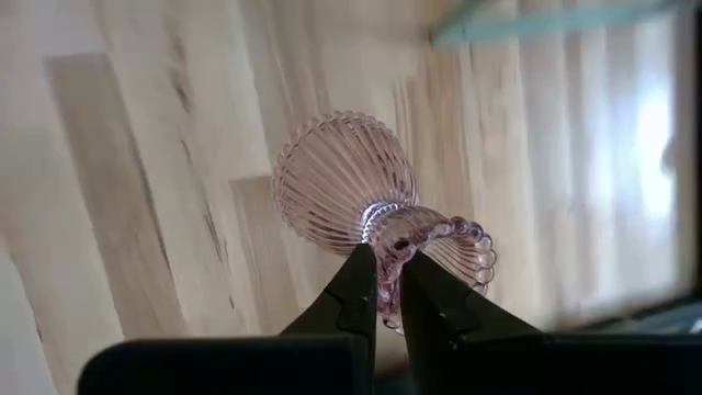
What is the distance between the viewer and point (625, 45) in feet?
1.096

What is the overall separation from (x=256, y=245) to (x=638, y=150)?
0.382m

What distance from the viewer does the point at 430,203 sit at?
12.39 inches

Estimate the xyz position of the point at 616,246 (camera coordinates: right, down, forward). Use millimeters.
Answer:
(271, 51, 367)

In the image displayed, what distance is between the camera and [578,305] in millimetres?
369

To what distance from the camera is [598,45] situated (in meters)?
0.328

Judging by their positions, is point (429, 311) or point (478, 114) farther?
point (478, 114)

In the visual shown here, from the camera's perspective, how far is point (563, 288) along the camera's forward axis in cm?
36.1

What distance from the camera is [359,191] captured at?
0.134 metres

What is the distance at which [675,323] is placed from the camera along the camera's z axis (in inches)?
15.13

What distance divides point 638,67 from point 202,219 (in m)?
0.424

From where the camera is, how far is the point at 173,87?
256 millimetres

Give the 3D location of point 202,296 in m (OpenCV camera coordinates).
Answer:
(-0.124, 0.079, 0.283)

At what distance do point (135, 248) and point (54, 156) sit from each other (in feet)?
0.273

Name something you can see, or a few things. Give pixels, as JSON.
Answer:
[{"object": "pink glass holder", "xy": [368, 198]}]

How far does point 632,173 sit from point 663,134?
0.170 feet

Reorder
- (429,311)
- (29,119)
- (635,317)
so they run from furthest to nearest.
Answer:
(635,317), (29,119), (429,311)

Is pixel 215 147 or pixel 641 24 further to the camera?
pixel 641 24
